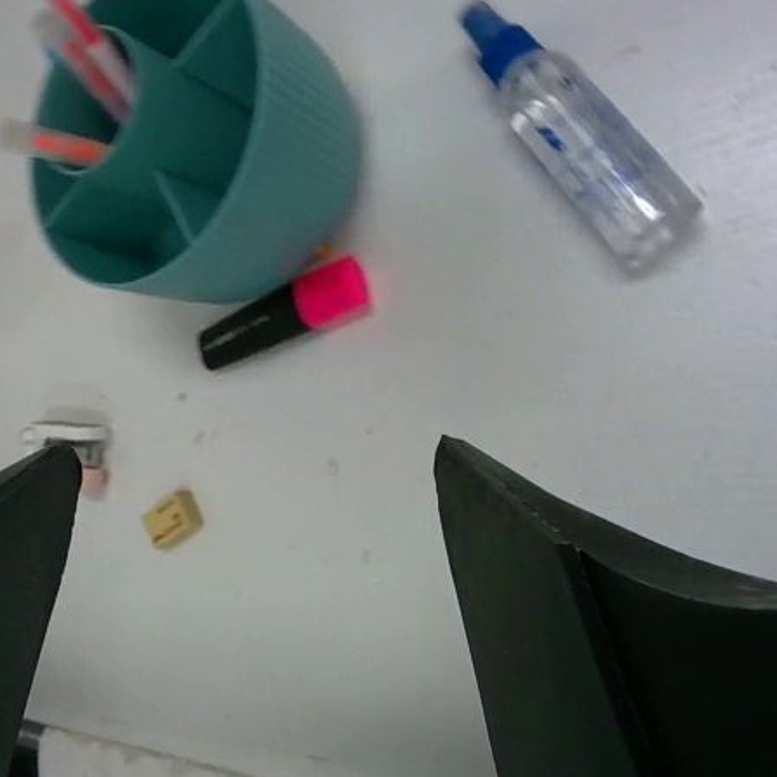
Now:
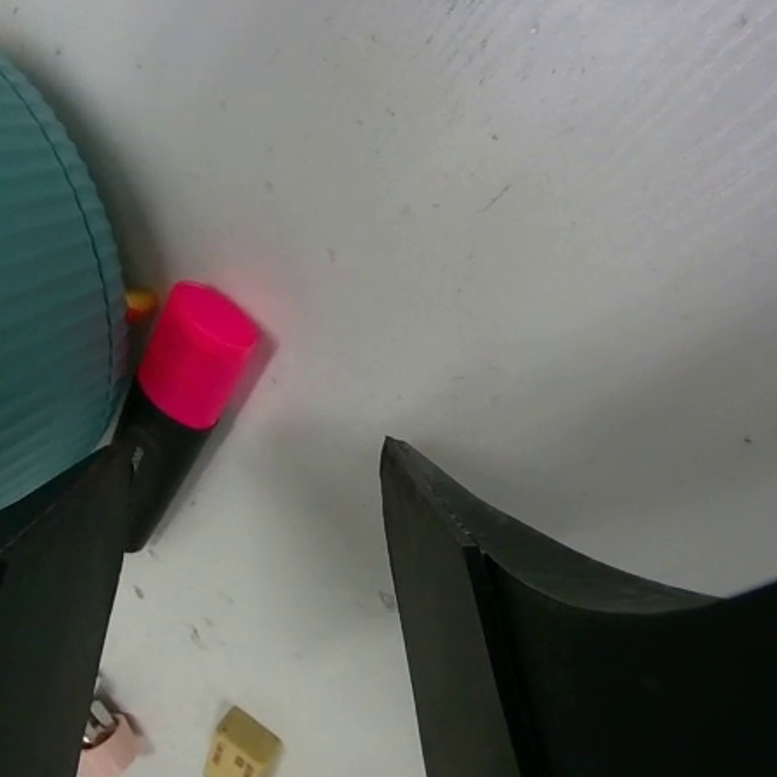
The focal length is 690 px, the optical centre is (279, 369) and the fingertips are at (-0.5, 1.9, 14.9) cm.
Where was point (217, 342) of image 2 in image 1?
[346, 292]
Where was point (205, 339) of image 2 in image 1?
[342, 287]
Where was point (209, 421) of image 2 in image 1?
[315, 325]
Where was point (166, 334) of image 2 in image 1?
[327, 272]
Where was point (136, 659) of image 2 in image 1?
[145, 435]
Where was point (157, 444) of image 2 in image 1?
[278, 319]
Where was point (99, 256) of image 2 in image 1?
[330, 219]
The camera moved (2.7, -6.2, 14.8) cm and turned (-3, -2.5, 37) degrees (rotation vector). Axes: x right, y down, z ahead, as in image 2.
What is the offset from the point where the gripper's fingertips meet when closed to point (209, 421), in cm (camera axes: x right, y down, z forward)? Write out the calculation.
In image 1: (315, 325)
Lens distortion: small
Corrected for the turn = (315, 325) rotated by (3, 2.5, -37) degrees = (298, 269)
Disparity in y = 269 − 421 = -152 px
Pixels from centre = 269 − 369 = -100 px
Depth = (focal length × move down − pixels from centre × move ahead) ÷ disparity = (690 × (-6.2) − (-100) × 14.8) ÷ (-152) = (-4278 − (-1480)) ÷ (-152) = -2798 ÷ (-152) = 18.4 cm
Right of the camera = (x − centre x) × depth ÷ focal length = (209 − 279) × 18.4 ÷ 690 = -1.9 cm
Down from the camera = (y − centre y) × depth ÷ focal length = (421 − 369) × 18.4 ÷ 690 = 1.4 cm
From the fingertips = (right, down, depth) − fingertips = (-1.9, 1.4, 18.4) − (-0.5, 1.9, 14.9) = (-1.4, -0.5, 3.5) cm
If I closed now, would that point be between the fingertips? no
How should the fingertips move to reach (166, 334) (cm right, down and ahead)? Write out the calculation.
In image 1: (327, 272)
Lens distortion: small
Corrected for the turn = (327, 272) rotated by (3, 2.5, -37) degrees = (276, 218)
Disparity in y = 218 − 334 = -116 px
Pixels from centre = 218 − 369 = -151 px
Depth = (focal length × move down − pixels from centre × move ahead) ÷ disparity = (690 × (-6.2) − (-151) × 14.8) ÷ (-116) = (-4278 − (-2234.8)) ÷ (-116) = -2043.2 ÷ (-116) = 17.6 cm
Right of the camera = (x − centre x) × depth ÷ focal length = (166 − 279) × 17.6 ÷ 690 = -2.9 cm
Down from the camera = (y − centre y) × depth ÷ focal length = (334 − 369) × 17.6 ÷ 690 = -0.9 cm
From the fingertips = (right, down, depth) − fingertips = (-2.9, -0.9, 17.6) − (-0.5, 1.9, 14.9) = (-2.4, -2.8, 2.7) cm
If I closed now, would that point be between the fingertips? no
